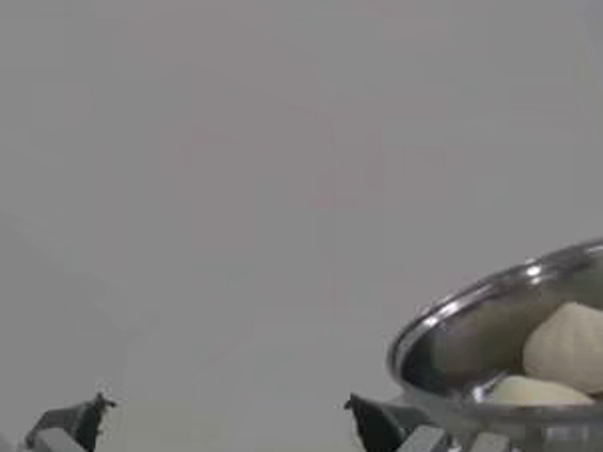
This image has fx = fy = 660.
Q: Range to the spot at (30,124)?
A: 23.8 inches
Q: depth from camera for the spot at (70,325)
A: 24.7 inches
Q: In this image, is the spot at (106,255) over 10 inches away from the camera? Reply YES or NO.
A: YES
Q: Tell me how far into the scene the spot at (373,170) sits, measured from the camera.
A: 26.8 inches
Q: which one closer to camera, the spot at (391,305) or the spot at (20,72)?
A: the spot at (20,72)
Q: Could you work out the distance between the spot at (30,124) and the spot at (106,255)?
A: 5.8 inches
